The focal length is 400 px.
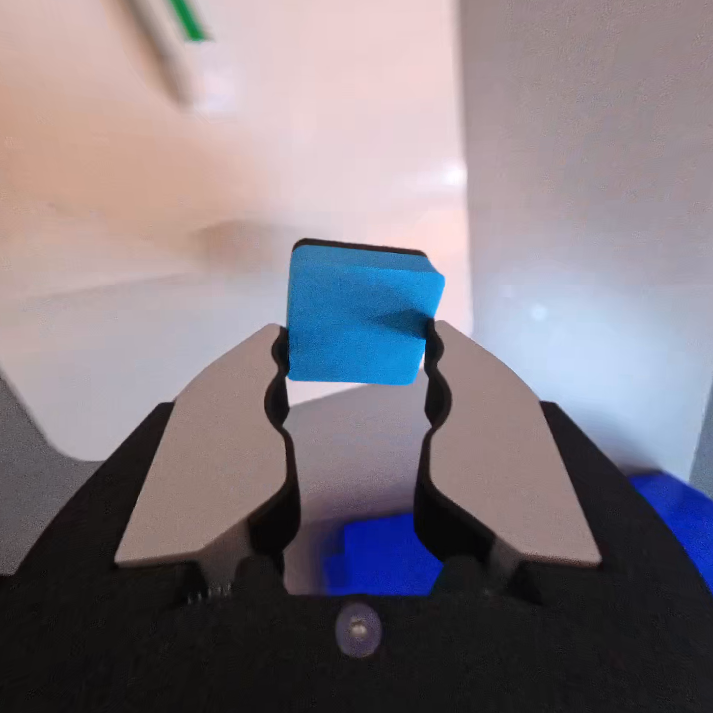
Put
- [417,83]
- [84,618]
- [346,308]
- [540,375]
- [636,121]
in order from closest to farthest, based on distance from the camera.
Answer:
[84,618], [346,308], [417,83], [636,121], [540,375]

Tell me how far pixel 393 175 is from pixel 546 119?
7.7cm

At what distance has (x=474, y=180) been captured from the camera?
190mm

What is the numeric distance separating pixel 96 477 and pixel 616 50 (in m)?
0.25

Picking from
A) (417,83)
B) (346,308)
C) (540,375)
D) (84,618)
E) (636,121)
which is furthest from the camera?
(540,375)

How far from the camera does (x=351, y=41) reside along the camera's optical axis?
156 mm

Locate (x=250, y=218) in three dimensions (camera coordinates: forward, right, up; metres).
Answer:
(0.178, -0.048, 0.063)

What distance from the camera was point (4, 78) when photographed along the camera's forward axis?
14.2 centimetres

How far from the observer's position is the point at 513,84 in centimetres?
17.5

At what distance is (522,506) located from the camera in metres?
0.07

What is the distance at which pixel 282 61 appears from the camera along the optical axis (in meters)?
0.15

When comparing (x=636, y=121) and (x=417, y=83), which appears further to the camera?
(x=636, y=121)

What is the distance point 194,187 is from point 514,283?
0.550 feet

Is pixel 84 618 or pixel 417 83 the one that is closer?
pixel 84 618

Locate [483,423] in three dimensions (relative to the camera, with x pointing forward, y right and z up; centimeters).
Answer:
(8.6, 2.8, -1.4)

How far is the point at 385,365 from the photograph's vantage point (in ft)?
0.48

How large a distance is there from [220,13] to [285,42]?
24 mm

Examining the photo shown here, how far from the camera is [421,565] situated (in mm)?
240

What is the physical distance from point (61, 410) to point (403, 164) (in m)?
0.21

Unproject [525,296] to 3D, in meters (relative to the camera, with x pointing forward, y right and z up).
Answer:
(0.224, 0.097, 0.034)

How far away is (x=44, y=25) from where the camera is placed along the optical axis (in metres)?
0.14

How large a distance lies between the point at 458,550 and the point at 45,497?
24.7 cm
